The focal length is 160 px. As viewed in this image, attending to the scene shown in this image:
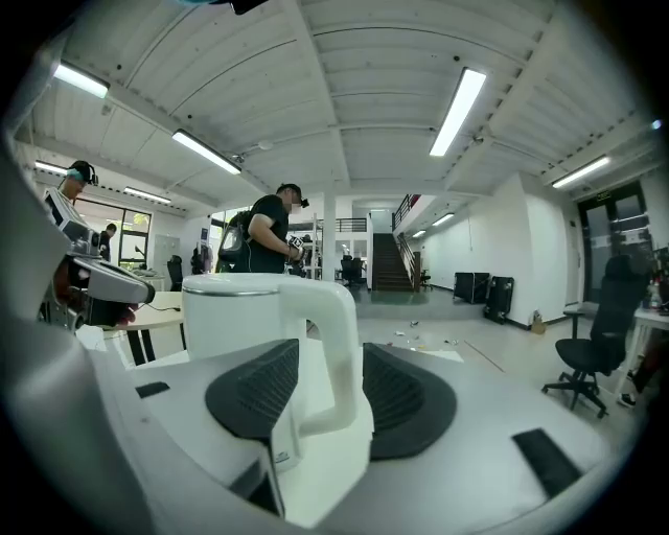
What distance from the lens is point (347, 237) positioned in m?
5.036

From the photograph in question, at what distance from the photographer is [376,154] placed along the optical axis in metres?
2.069

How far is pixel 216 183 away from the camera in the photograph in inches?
105.92

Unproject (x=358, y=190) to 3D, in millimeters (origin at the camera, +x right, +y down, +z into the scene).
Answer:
(497, -1479, 2889)

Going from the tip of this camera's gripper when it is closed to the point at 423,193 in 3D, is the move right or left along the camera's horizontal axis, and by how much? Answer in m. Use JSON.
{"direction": "right", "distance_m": 1.779}

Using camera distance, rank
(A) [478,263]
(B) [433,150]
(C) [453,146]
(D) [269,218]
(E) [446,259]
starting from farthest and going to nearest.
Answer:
(E) [446,259], (A) [478,263], (C) [453,146], (B) [433,150], (D) [269,218]

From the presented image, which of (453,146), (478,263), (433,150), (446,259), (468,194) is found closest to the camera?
(433,150)

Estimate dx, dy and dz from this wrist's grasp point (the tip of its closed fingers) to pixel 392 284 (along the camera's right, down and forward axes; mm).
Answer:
(1781, 498, 4373)

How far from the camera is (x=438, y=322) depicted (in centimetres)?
233.9

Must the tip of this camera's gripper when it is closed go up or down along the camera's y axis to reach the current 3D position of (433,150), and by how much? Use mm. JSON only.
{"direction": "up", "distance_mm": 1350}

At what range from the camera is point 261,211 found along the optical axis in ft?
3.095

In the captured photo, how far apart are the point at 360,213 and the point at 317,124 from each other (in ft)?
12.579

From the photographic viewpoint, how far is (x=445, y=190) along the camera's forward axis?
8.036ft

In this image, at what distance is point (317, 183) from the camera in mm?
3016

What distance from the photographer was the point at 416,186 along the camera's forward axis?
2.619 meters

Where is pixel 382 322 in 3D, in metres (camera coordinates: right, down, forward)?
(0.848, 0.965, 2.552)

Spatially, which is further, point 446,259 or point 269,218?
point 446,259

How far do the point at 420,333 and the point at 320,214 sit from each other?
11.547ft

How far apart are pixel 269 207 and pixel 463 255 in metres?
4.338

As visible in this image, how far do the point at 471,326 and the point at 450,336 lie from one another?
63.9 cm

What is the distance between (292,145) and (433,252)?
5.011 meters

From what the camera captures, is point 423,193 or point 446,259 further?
point 446,259

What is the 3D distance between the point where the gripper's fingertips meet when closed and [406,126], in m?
2.376

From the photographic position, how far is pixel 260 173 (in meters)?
2.609

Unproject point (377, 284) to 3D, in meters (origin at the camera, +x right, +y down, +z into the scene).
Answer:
(1.329, 0.546, 4.506)

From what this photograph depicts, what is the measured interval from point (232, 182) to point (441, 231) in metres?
5.620

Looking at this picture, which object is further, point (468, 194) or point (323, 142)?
point (468, 194)
